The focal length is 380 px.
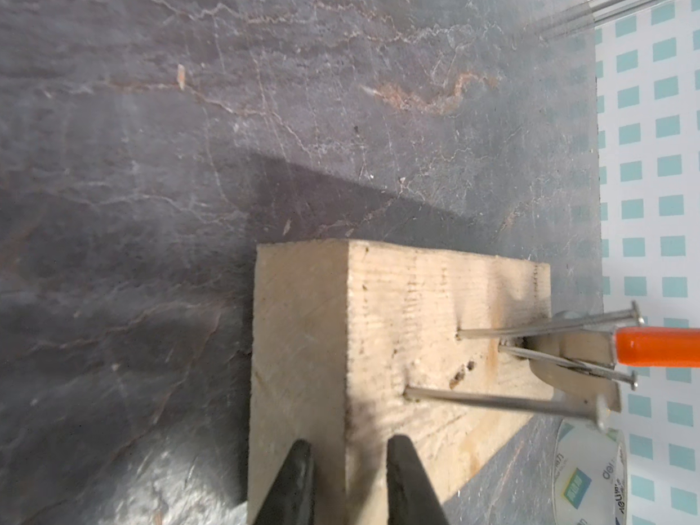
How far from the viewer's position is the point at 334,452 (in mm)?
93

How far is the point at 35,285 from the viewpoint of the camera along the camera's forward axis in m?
0.083

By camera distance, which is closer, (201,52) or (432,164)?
(201,52)

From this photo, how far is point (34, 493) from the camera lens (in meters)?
0.083

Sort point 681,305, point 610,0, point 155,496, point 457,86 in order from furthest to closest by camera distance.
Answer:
1. point 610,0
2. point 681,305
3. point 457,86
4. point 155,496

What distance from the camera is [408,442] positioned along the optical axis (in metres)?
0.091

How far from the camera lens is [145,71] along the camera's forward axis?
0.099 meters

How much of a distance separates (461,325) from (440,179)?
10.4 centimetres

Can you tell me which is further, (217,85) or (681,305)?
(681,305)

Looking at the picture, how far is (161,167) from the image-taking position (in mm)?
102

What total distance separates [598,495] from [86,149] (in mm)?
446

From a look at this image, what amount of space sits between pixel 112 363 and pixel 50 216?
1.39 inches

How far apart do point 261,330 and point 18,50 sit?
85 mm

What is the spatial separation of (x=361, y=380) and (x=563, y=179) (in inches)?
17.05

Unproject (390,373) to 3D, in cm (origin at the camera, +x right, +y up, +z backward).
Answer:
(1.1, -2.9, -10.6)

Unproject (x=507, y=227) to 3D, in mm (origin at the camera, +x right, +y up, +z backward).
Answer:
(125, 26, -299)

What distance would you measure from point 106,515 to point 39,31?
106 millimetres

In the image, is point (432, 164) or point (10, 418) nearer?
point (10, 418)

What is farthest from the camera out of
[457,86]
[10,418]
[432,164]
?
[457,86]

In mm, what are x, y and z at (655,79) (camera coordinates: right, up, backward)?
(501, 282, -610)

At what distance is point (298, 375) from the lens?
0.104 m

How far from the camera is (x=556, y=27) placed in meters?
0.432

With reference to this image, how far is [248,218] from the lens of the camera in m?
0.123
